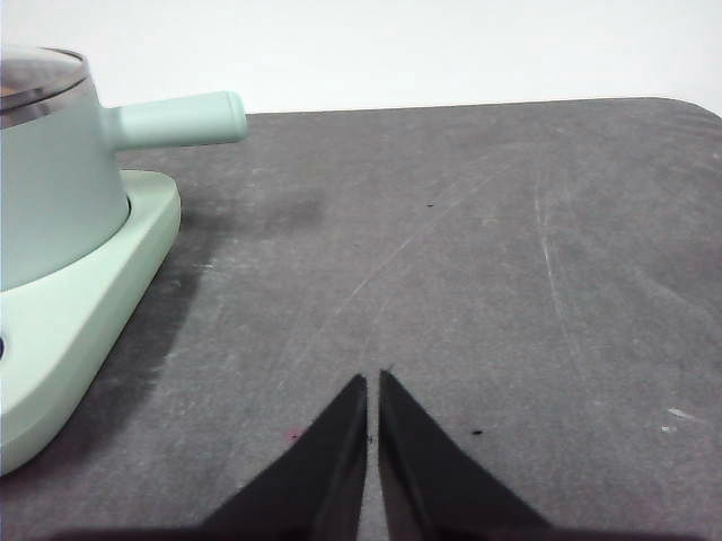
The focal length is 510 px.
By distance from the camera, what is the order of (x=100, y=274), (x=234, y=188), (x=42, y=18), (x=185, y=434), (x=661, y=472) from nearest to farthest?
(x=661, y=472)
(x=185, y=434)
(x=100, y=274)
(x=234, y=188)
(x=42, y=18)

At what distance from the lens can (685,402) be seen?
26.2 cm

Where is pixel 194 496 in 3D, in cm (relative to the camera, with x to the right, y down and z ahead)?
(-7.7, 10.1, 22.6)

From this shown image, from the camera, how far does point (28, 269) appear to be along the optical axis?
0.268 m

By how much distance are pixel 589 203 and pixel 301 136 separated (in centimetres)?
33.5

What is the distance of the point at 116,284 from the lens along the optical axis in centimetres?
27.6

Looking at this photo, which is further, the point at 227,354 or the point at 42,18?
the point at 42,18

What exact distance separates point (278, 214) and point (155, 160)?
201mm

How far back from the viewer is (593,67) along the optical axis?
2.190 feet

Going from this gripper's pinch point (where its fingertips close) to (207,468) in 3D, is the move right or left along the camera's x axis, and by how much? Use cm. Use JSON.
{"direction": "left", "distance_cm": 7.7}

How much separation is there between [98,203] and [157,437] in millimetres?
140

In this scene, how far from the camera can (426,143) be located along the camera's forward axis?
22.90 inches

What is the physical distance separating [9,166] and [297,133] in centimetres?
40.1

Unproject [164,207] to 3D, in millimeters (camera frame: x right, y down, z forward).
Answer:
(-139, -41, 345)

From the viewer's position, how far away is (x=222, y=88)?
26.80 inches

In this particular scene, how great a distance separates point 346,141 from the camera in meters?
0.592

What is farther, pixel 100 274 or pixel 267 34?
pixel 267 34

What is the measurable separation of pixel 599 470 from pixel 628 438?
2.6cm

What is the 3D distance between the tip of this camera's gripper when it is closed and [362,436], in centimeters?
1.9

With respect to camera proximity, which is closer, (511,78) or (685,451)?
(685,451)

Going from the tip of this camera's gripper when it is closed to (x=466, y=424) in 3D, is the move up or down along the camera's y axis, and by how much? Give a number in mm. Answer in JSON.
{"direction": "down", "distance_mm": 48}

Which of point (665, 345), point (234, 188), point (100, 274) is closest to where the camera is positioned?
point (100, 274)

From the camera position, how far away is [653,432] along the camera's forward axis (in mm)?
248

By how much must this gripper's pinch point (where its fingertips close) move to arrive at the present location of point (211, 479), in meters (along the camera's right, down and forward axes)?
(-0.073, 0.067, 0.110)

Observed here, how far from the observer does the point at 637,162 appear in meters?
0.518

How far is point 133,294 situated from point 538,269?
10.54 inches

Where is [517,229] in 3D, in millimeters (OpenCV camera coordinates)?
(120, -32, 413)
